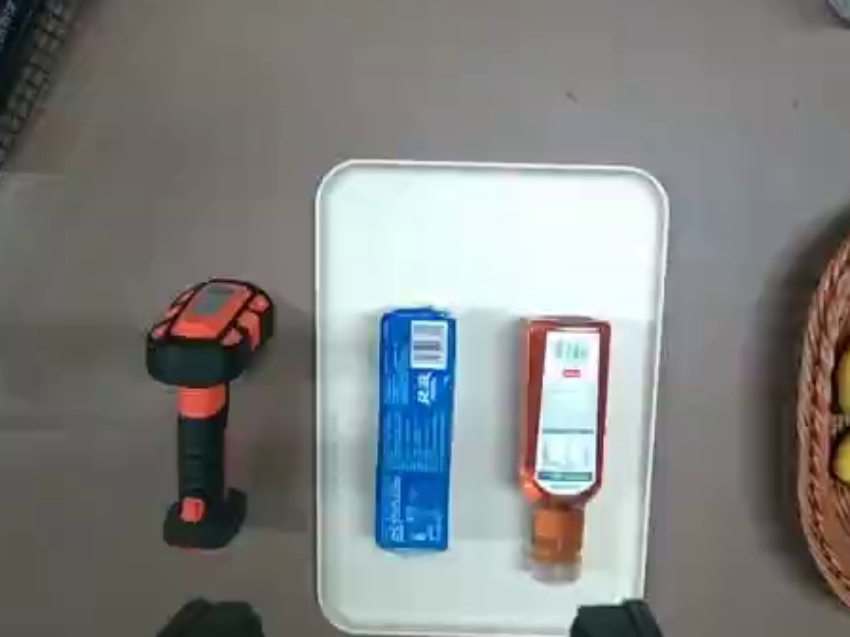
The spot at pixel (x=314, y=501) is 0 mm above the work surface.
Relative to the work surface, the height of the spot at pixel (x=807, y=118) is 0 mm.
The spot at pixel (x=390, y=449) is 57 mm above the work surface.
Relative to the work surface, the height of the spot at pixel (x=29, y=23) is 24 mm.
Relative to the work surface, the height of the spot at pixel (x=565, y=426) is 59 mm.
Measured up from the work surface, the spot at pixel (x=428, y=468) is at 57 mm.
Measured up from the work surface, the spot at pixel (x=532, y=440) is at 55 mm.
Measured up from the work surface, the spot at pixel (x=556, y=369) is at 59 mm.
